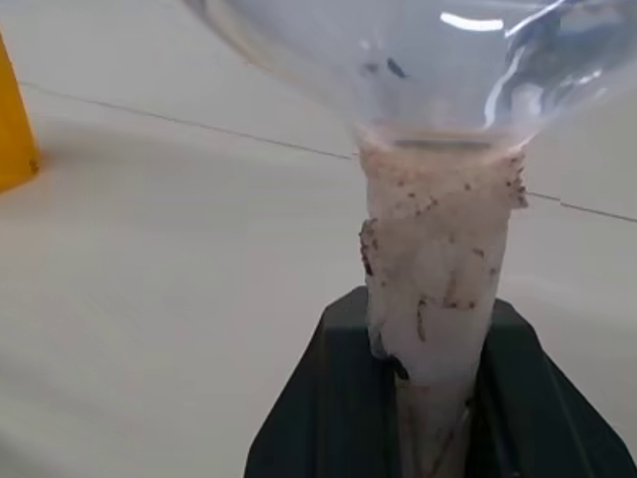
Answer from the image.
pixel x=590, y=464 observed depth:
0.06 metres
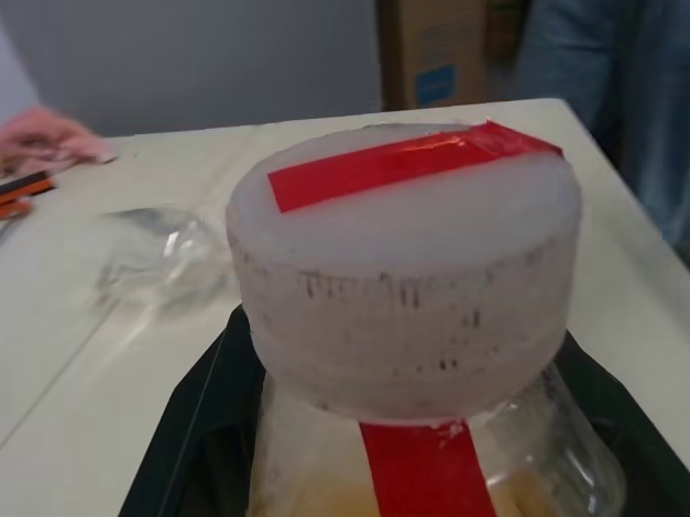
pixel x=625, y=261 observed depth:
0.28 metres
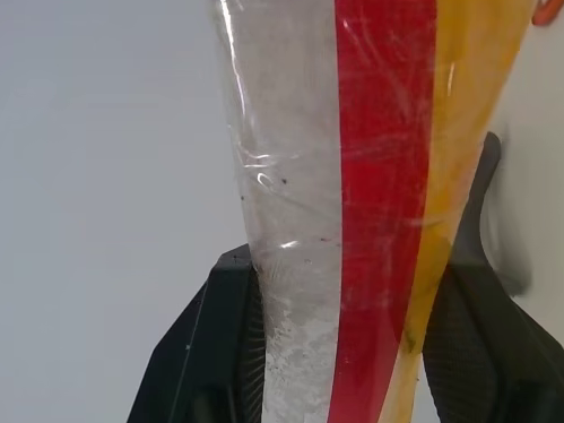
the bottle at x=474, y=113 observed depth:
0.06 metres
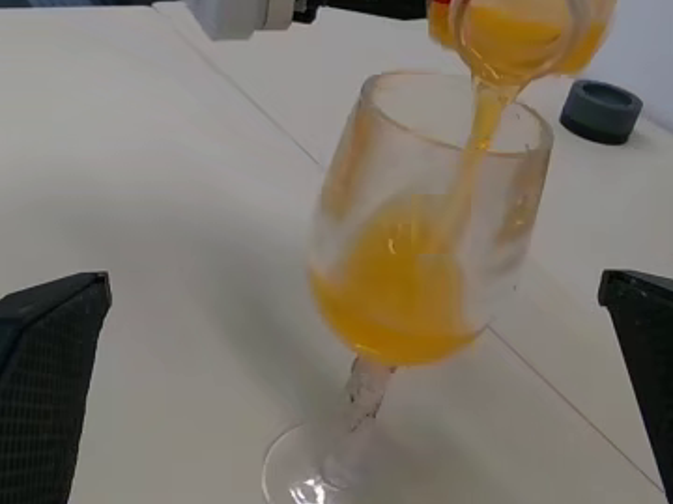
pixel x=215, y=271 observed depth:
0.41 metres
